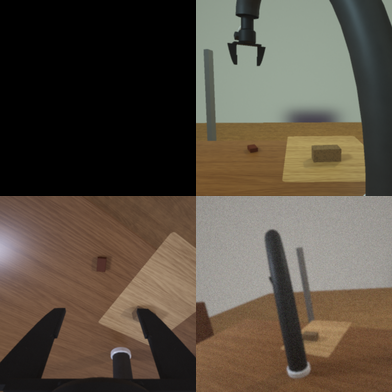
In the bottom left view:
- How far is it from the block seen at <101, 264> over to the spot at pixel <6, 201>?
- 26.4 centimetres
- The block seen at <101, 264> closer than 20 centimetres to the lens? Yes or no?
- no
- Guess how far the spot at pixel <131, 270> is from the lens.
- 40.0 centimetres
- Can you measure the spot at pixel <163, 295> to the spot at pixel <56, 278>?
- 34.5 centimetres
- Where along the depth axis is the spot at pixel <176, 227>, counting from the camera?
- 103.8 centimetres
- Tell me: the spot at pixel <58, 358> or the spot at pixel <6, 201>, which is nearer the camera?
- the spot at pixel <6, 201>
